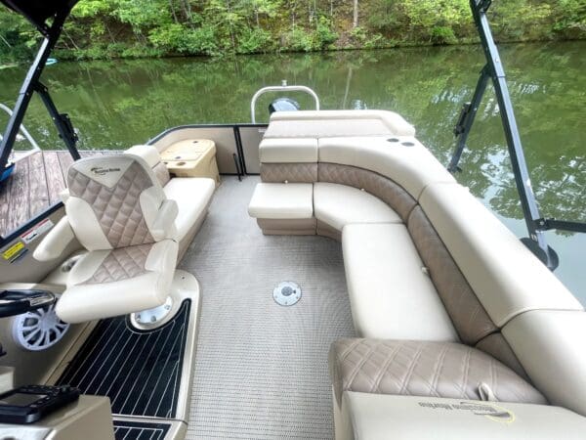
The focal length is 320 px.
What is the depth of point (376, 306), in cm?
132.3
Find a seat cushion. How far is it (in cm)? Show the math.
Pixel: (426, 372)
Edge pixels: (330, 360), (545, 399)
Span in pixels = sqrt((545 - 330)^2 + (399 - 360)^2) = 219 px
True span: about 67.8 cm
Distance from the camera = focal length * true span / span in pixels = 320 * 67.8 / 219 = 99.1 cm
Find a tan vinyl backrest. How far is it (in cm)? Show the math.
Pixel: (491, 256)
Edge pixels: (425, 190), (544, 309)
Span in pixels = sqrt((544 - 425)^2 + (309 - 190)^2) = 168 px
True span: about 61.2 cm
Distance from the camera = focal length * true span / span in pixels = 320 * 61.2 / 168 = 116.6 cm
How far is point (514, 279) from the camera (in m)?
1.053
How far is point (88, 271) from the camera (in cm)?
149.2
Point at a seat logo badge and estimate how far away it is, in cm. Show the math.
Pixel: (475, 410)
Edge pixels: (418, 402), (514, 416)
Span in pixels = sqrt((514 - 418)^2 + (416 - 402)^2) = 97 px
True span: about 24.5 cm
Distance from the camera = focal length * true span / span in pixels = 320 * 24.5 / 97 = 80.8 cm
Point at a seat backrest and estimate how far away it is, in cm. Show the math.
Pixel: (112, 201)
Edge pixels: (105, 155), (120, 246)
Span in pixels = sqrt((120 - 105)^2 + (246 - 155)^2) = 92 px
True span: about 46.5 cm
Distance from the camera = focal length * true span / span in pixels = 320 * 46.5 / 92 = 161.7 cm
